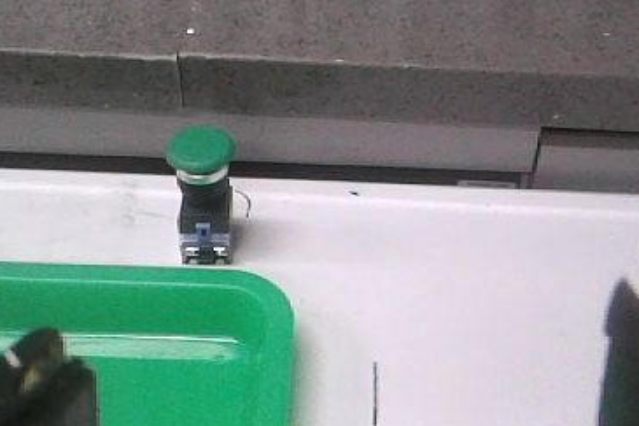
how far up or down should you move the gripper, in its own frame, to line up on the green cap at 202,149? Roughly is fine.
10 centimeters down.
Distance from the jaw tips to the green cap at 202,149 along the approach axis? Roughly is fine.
Approx. 35 centimeters.
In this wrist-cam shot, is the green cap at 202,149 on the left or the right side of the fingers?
Left.
